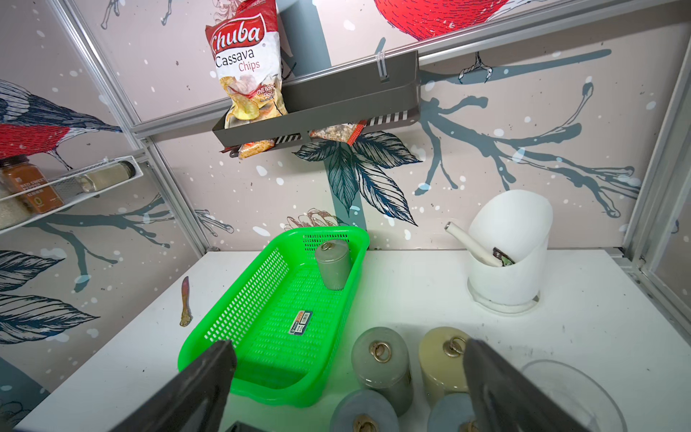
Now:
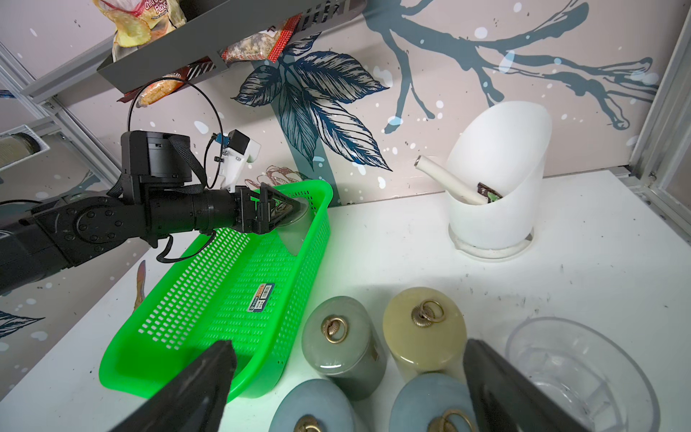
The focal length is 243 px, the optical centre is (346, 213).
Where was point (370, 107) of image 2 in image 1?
[405, 174]
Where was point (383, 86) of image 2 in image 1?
[418, 160]
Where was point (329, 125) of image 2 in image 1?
[369, 183]
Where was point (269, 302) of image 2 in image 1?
[308, 327]
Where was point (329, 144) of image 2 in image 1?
[366, 197]
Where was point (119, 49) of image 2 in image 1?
[234, 119]
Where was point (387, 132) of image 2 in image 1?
[416, 194]
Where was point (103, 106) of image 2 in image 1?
[186, 145]
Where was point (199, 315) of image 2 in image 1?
[246, 331]
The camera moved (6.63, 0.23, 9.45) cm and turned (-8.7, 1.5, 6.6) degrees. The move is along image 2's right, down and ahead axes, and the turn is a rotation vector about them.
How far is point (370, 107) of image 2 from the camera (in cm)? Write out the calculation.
In image 1: (405, 174)
Lens distortion: small, but non-square pixels can throw off triangulation
Depth ≈ 49.3 cm
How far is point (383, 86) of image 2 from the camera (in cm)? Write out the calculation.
In image 1: (418, 160)
Lens distortion: small, but non-square pixels can throw off triangulation
Depth ≈ 46.5 cm
